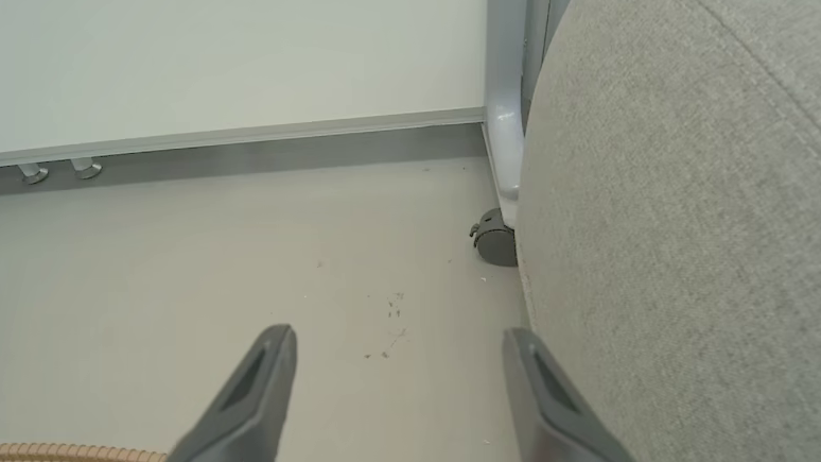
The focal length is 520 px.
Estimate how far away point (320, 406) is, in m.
0.469
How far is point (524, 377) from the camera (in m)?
0.095
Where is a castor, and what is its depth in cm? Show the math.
Position in the image: (495, 238)
Opposite edges: (480, 219), (511, 265)
Span in the image = √((511 - 480)² + (265 - 219)²) = 55 px
Actual span ≈ 5.9 cm
Distance from the camera = focal length × actual span / span in the image = 520 × 5.9 / 55 = 55.8 cm
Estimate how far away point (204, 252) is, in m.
0.624
